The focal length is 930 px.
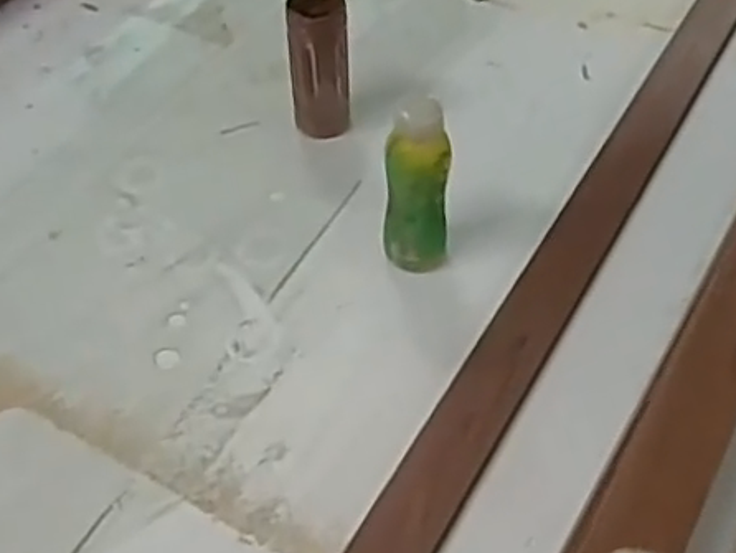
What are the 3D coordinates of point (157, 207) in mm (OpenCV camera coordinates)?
(-218, -72, 962)

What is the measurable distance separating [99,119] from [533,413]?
60.0 cm

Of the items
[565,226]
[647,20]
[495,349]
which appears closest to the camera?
[495,349]

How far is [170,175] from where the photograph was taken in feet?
3.26

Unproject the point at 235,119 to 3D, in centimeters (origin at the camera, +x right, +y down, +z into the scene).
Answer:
(-15.0, -17.7, 104.8)

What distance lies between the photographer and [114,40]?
116.2 cm

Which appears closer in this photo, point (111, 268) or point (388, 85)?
point (111, 268)

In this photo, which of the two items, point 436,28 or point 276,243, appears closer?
point 276,243

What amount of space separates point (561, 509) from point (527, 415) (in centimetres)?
8.1

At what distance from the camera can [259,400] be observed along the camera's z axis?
79.3 cm

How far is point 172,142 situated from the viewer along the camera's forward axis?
1.03 meters

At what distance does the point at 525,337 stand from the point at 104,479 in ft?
1.22

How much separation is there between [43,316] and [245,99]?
35.8cm

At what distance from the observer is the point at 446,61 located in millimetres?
1128

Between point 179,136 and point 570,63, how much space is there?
1.540 ft

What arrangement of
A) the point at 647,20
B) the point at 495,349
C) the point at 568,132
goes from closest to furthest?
1. the point at 495,349
2. the point at 568,132
3. the point at 647,20

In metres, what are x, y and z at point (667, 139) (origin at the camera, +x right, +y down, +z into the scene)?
(0.320, -0.146, 1.002)

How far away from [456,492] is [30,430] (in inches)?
14.06

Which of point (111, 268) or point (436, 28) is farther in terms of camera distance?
point (436, 28)

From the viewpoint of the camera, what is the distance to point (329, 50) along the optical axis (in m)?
0.95

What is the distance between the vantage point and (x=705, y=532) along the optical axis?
70.3 cm

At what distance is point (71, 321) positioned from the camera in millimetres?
852

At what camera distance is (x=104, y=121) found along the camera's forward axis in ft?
3.46
